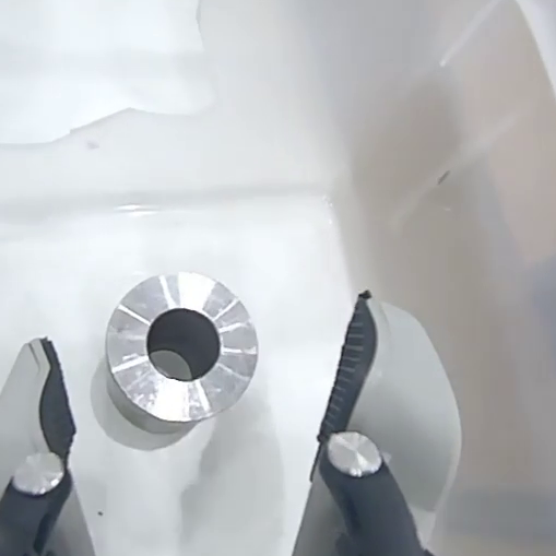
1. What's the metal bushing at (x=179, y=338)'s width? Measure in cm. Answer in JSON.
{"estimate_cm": 3.7}
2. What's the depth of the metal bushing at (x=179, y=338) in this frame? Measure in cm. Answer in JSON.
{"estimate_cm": 13.7}
